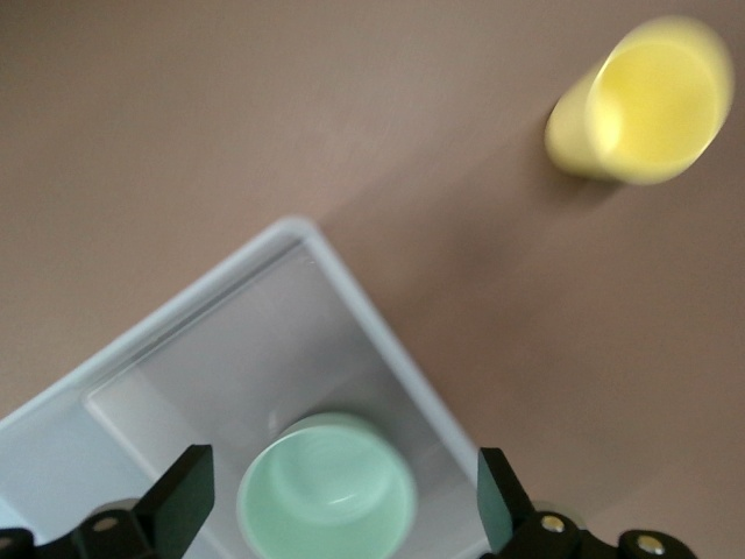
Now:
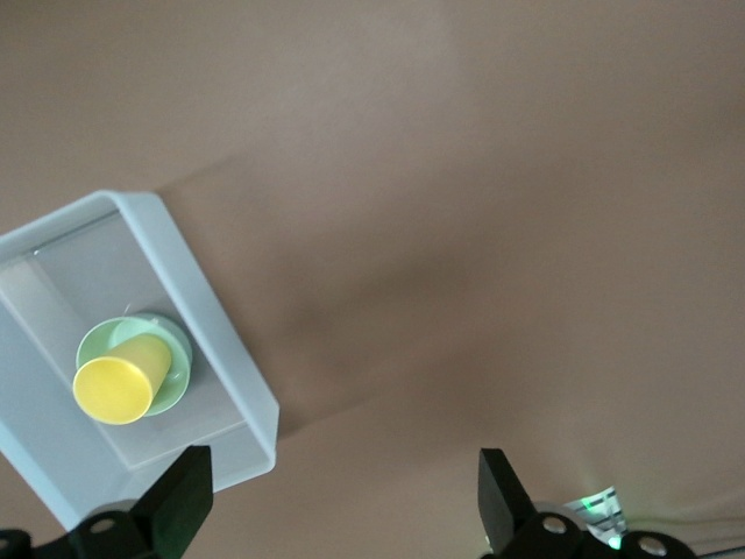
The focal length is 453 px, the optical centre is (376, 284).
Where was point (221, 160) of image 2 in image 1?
[401, 177]
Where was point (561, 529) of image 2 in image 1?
on the gripper
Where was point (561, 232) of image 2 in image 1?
out of view
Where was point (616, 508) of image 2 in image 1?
out of view
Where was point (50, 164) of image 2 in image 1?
[157, 231]
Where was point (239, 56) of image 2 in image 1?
[414, 20]
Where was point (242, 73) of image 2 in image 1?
[421, 45]
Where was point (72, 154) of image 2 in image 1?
[187, 209]
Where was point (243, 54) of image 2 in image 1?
[420, 16]
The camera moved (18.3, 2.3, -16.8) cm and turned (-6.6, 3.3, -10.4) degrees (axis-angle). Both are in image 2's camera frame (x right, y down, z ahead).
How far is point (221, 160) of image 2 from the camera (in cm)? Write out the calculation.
In image 1: (401, 177)
Lens distortion: small
Without the rotation = (401, 177) rotated by (6.6, -3.3, 10.4) degrees = (400, 125)
Disparity in x = 400 - 221 = 179 px
Pixels from centre = 400 - 376 = 24 px
Depth = (focal length * move right - pixels from centre * move ahead) / disparity = (453 * 18.3 - 24 * (-16.8)) / 179 = (8289.9 - (-403.2)) / 179 = 8693.1 / 179 = 48.6 cm
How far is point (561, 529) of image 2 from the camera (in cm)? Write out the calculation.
In image 1: it moves with the camera, so can't triangulate
Estimated depth: about 10.1 cm
